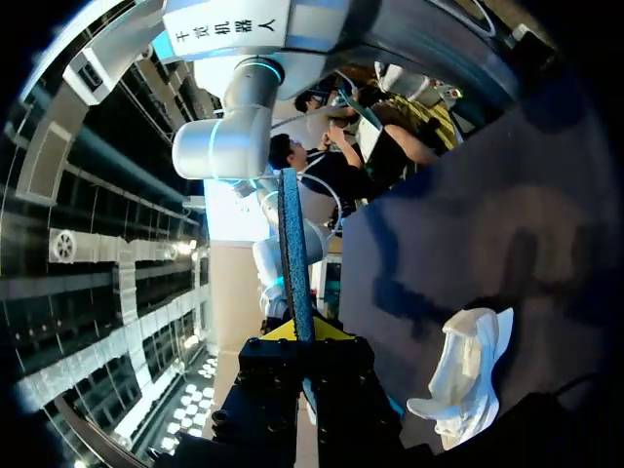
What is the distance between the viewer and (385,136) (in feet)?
3.256

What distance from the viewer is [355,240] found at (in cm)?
89.4

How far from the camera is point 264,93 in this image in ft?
1.117

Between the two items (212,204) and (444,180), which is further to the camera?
(212,204)

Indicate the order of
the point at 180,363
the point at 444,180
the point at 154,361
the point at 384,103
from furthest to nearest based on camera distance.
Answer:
the point at 180,363, the point at 154,361, the point at 384,103, the point at 444,180

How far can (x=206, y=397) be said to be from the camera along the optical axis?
16.422ft

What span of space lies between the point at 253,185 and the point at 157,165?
6.979 m

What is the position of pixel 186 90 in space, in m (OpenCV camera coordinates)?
(-4.545, -5.478, 5.078)

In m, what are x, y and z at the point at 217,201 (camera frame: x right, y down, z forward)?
(-0.844, -0.343, 1.736)

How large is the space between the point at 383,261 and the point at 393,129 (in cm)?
76.9

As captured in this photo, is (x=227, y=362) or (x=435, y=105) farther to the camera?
(x=227, y=362)

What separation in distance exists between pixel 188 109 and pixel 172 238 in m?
5.048

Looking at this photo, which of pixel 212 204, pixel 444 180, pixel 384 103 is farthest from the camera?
pixel 212 204

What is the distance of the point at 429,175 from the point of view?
0.420m

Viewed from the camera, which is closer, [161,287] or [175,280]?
[161,287]

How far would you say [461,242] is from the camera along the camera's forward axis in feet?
1.050

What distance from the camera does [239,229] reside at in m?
1.966

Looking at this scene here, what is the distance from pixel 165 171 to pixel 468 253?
792.8 cm

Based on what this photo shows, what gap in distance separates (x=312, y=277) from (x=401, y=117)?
1.649 m

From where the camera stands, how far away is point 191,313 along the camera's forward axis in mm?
7524

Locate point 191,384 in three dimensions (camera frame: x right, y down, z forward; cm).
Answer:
(-438.6, 539.6, 525.7)

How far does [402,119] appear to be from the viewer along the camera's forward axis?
3.665 ft

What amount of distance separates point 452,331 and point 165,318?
7.882 metres
